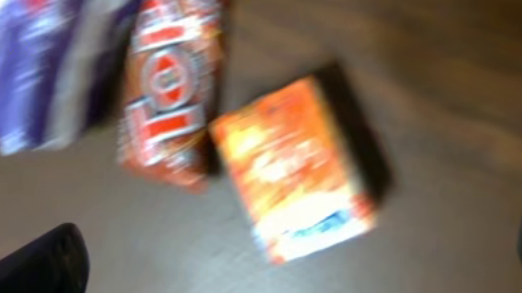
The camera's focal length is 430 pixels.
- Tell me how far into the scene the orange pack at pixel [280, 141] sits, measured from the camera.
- That's 19.0 cm.
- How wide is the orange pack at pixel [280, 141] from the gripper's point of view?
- Close to 5.2 cm.
